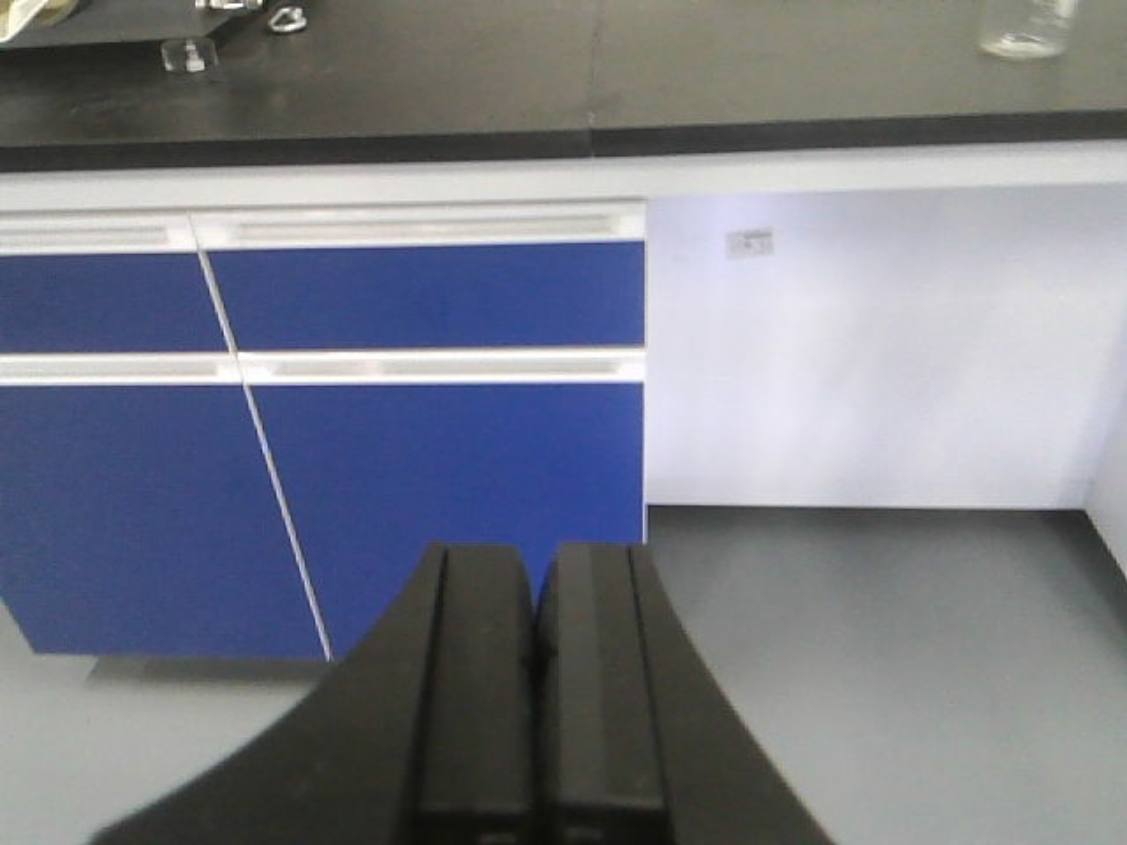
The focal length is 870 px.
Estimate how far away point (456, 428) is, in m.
0.856
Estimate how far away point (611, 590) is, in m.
0.103
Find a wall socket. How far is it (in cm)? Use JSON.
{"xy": [745, 242], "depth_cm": 114.4}
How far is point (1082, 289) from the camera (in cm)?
111.2
